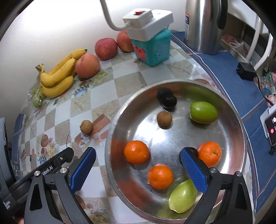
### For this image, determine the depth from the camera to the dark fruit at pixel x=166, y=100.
17 centimetres

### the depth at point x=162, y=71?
22 centimetres

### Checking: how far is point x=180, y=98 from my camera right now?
18 centimetres

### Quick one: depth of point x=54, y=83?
24 centimetres

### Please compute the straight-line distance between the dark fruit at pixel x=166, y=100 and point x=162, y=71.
9 centimetres

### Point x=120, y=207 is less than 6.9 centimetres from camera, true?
no

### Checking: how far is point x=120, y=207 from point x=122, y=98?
21 centimetres

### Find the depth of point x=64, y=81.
25 centimetres

